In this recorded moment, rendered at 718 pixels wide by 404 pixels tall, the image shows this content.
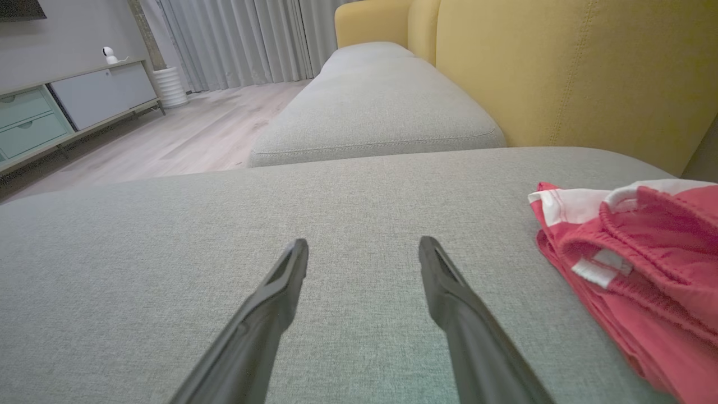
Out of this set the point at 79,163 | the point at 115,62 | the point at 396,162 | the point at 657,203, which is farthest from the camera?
the point at 115,62

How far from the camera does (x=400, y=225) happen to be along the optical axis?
9.46 inches

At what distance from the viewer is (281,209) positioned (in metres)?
0.28

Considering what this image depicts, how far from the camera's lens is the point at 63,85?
1.68m

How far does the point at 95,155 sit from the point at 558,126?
258.5 cm

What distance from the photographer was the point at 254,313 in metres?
0.07

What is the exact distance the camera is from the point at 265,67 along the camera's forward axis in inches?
130.59

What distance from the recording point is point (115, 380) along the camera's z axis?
15.7 centimetres

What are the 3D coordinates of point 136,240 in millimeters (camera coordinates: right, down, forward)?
(-216, 16, 262)

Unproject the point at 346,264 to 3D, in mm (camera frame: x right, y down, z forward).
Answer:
(-10, 30, 209)

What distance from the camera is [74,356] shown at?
17.1 cm

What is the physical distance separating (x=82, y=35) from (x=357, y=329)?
330.7 cm

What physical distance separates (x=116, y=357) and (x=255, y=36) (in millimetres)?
3864

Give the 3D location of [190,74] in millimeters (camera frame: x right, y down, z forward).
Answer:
(-2112, -1879, 3390)

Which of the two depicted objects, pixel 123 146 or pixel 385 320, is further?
pixel 123 146

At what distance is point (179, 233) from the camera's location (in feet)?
0.87

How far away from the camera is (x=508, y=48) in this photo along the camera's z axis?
1.900 ft

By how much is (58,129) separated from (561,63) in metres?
2.60

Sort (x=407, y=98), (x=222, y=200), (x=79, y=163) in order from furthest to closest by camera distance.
(x=79, y=163) → (x=407, y=98) → (x=222, y=200)

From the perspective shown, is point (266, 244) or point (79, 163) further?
point (79, 163)

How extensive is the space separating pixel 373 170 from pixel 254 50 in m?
3.72

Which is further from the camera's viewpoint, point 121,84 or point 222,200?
point 121,84

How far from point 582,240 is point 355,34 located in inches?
110.51
